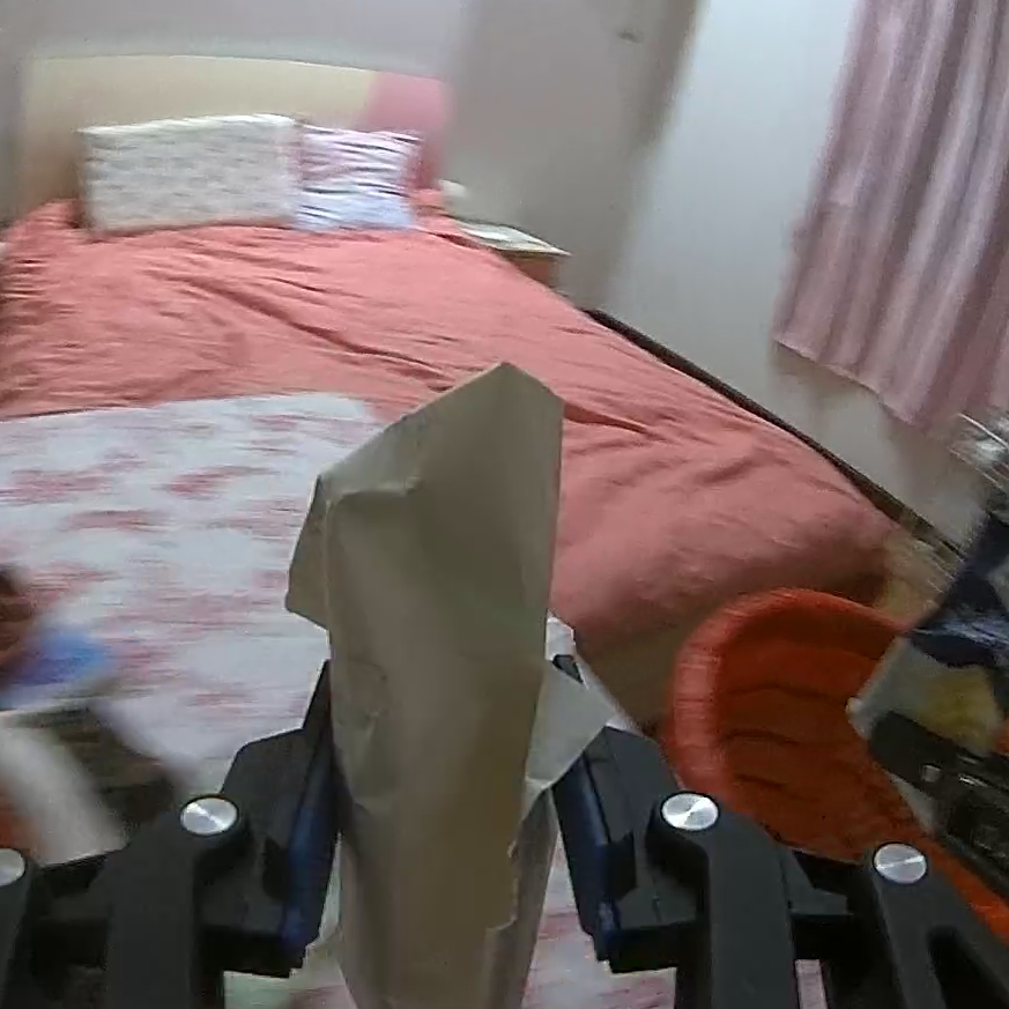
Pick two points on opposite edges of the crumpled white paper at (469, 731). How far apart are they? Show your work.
Physical span ~ 3.7 cm
Opposite edges: (333, 742), (604, 722)
Apparent span = sqrt((604 - 333)**2 + (742 - 722)**2) = 272 px
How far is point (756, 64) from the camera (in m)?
2.314
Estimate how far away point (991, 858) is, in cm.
12.9
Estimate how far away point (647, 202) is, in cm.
295.0
